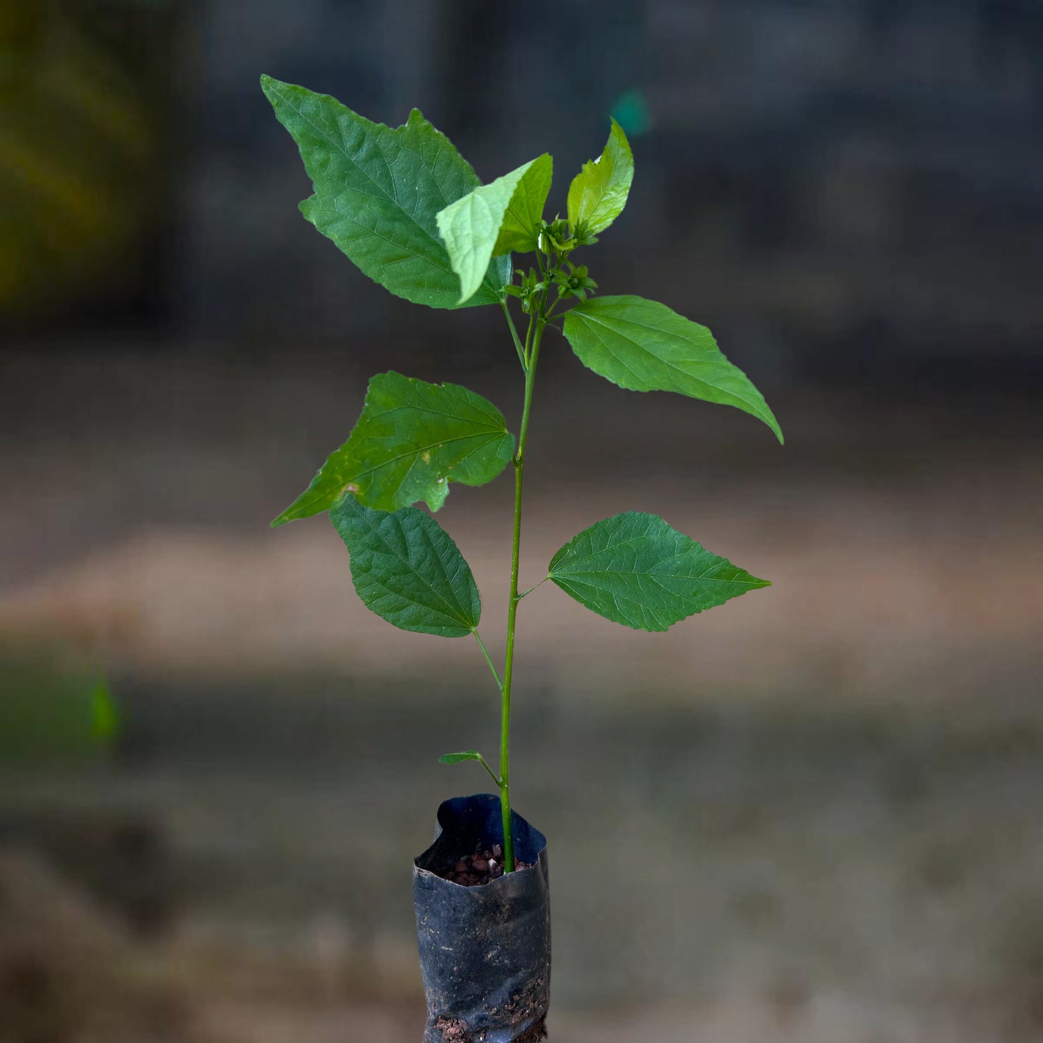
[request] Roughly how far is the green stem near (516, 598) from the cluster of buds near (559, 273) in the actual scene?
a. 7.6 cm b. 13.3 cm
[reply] b
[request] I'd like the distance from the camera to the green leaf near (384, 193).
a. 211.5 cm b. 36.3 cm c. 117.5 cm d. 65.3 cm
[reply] d
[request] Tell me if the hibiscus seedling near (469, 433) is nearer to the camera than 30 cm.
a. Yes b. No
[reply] b
